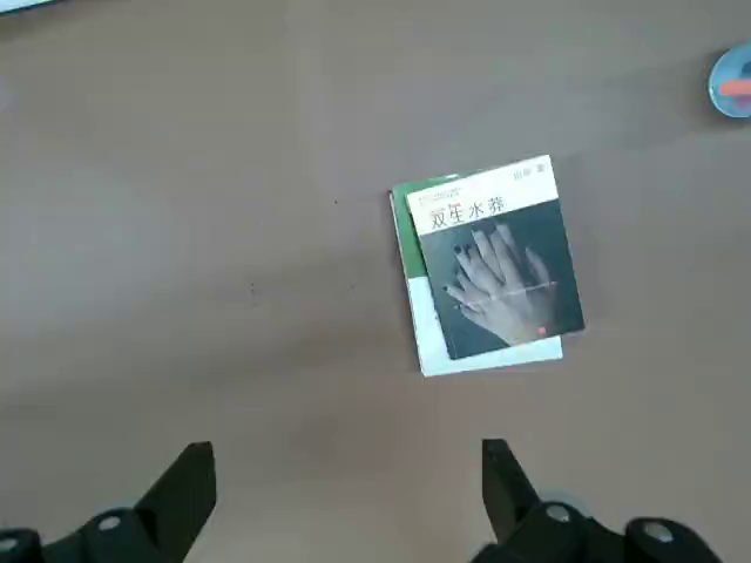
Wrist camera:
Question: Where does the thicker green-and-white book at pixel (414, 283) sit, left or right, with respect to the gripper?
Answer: Right.

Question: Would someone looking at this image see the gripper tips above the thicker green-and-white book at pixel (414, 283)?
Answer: No.

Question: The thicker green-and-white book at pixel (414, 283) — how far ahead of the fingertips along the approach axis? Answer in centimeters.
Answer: 40.5 cm.

